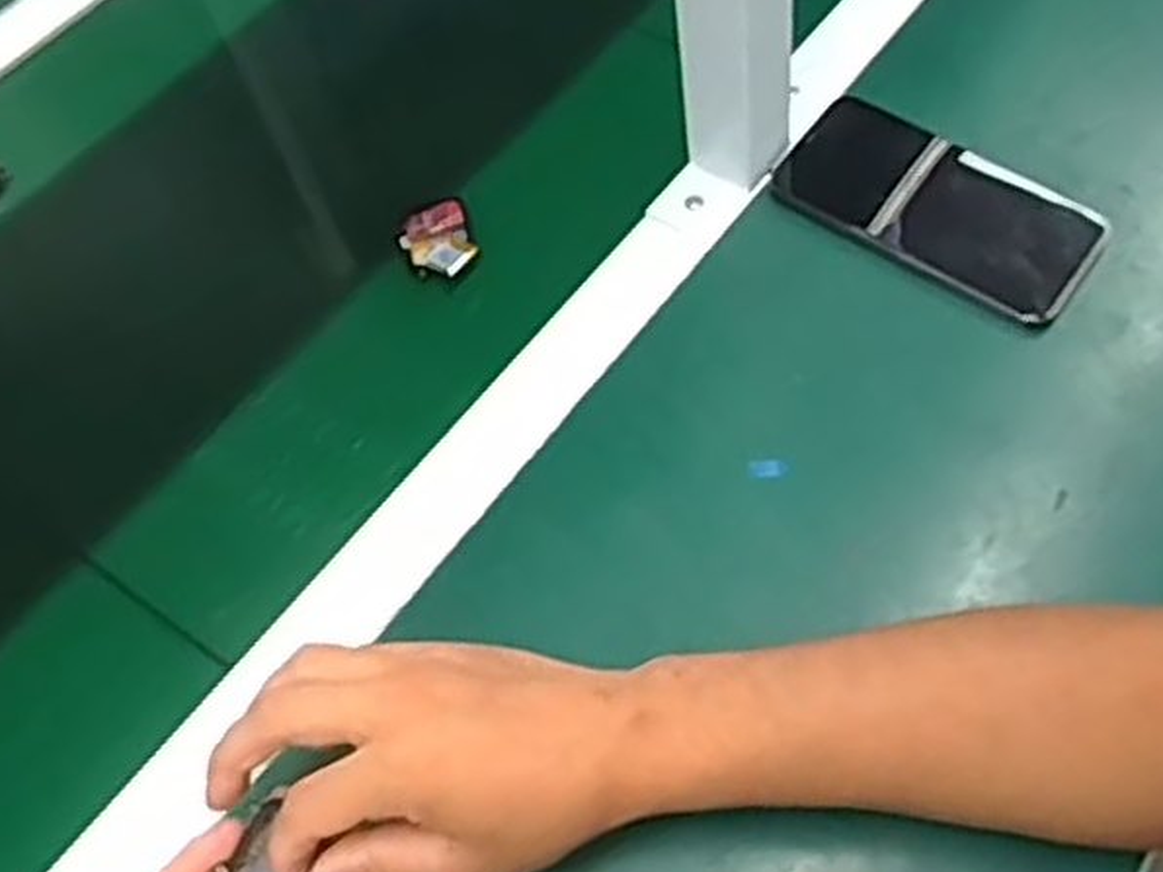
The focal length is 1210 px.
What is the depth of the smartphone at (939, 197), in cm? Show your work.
Edges: (798, 141), (1080, 282)
True size parallel to the image plane ~ 16.2 cm
Size in the image = sqrt((1080 - 798)**2 + (282 - 141)**2) = 315 px
Depth = focal length * true size / size in the image = 1210 * 16.2 / 315 = 62.2 cm
